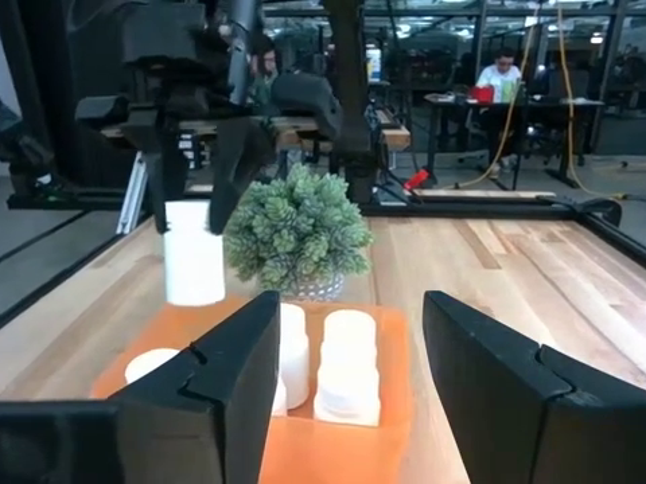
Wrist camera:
- pixel 435,49 range from camera: 385cm
- 3D distance between pixel 617,116 and pixel 221,65: 454cm
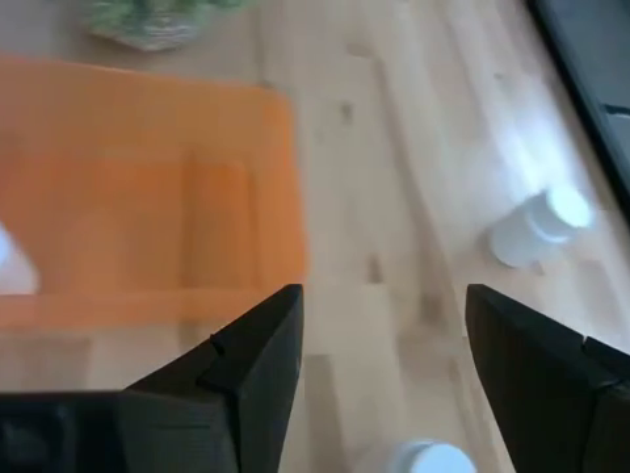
- pixel 382,128 range from camera: 36cm
- 3D distance between pixel 382,180 and pixel 479,78: 19cm
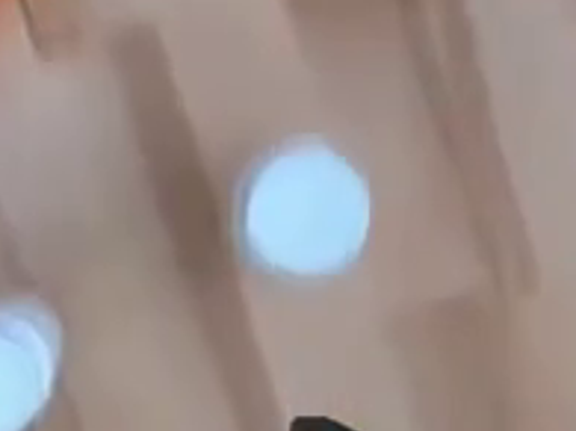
- pixel 243,66 range from camera: 35cm
- 3D distance between pixel 181,104 and pixel 435,405: 14cm
